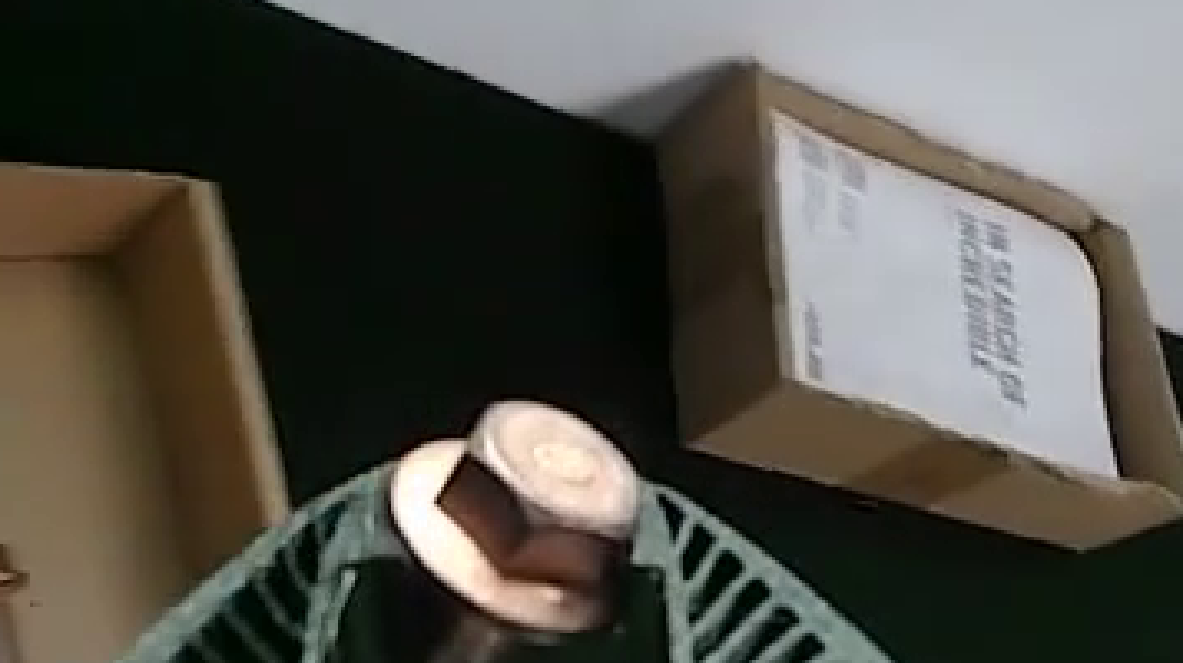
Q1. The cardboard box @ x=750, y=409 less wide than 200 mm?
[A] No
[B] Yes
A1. B

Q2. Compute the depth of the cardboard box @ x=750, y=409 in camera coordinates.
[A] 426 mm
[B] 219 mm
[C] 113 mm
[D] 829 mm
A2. A

